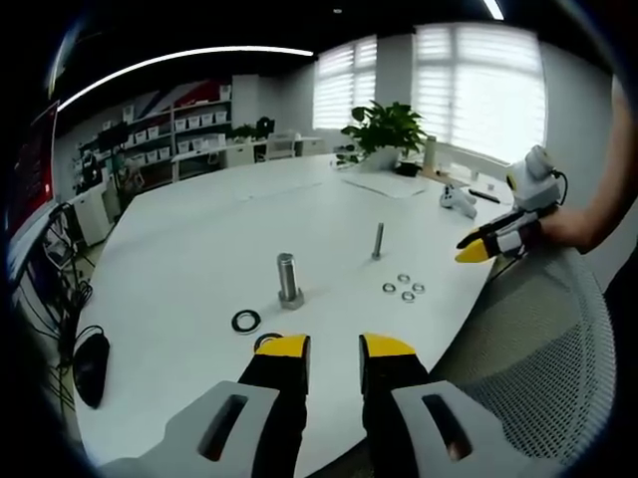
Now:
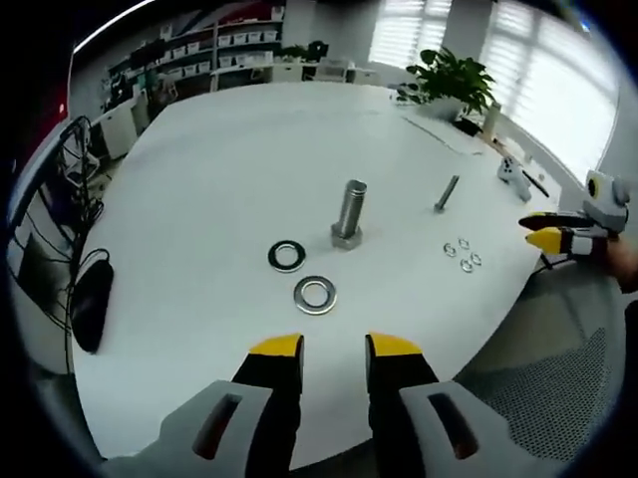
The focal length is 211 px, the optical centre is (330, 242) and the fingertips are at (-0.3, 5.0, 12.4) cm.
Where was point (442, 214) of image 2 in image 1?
[380, 260]
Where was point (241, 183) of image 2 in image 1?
[205, 268]
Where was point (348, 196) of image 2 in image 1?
[281, 267]
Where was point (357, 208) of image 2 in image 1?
[290, 275]
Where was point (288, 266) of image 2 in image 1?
[248, 329]
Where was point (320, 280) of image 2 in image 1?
[273, 336]
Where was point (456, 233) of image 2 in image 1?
[395, 272]
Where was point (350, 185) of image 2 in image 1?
[280, 257]
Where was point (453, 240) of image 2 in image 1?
[392, 279]
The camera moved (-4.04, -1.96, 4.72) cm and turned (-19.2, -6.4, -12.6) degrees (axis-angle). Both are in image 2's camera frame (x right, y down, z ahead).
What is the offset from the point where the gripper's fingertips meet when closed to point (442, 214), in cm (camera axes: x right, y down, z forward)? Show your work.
Match in image 1: (380, 260)
Lens distortion: too large to triangulate
Estimated depth ≈ 27.5 cm
Right of the camera ≈ 16.2 cm
Down from the camera ≈ -4.0 cm
From the fingertips = (right, down, depth) − fingertips = (16.2, -4.0, 27.5) − (-0.3, 5.0, 12.4) = (16.5, -9.0, 15.1) cm
Between the fingers? no
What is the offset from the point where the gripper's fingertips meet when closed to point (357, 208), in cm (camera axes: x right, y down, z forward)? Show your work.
Match in image 1: (290, 275)
Lens distortion: small
Without the rotation = (290, 275) rotated by (19.2, 6.4, 12.6) degrees = (315, 197)
Parallax in x = 315 − 357 = -42 px
Pixels from centre = 315 − 330 = -15 px
Depth = (focal length × move right − pixels from centre × move ahead) ÷ parallax = (211 × (-4.04) − (-15) × 4.72) ÷ (-42) = (-852.44 − (-70.8)) ÷ (-42) = -781.64 ÷ (-42) = 18.6 cm
Right of the camera = (x − centre x) × depth ÷ focal length = (357 − 330) × 18.6 ÷ 211 = 2.4 cm
Down from the camera = (y − centre y) × depth ÷ focal length = (208 − 242) × 18.6 ÷ 211 = -3.0 cm
From the fingertips = (right, down, depth) − fingertips = (2.4, -3.0, 18.6) − (-0.3, 5.0, 12.4) = (2.7, -8.0, 6.2) cm
Between the fingers? no
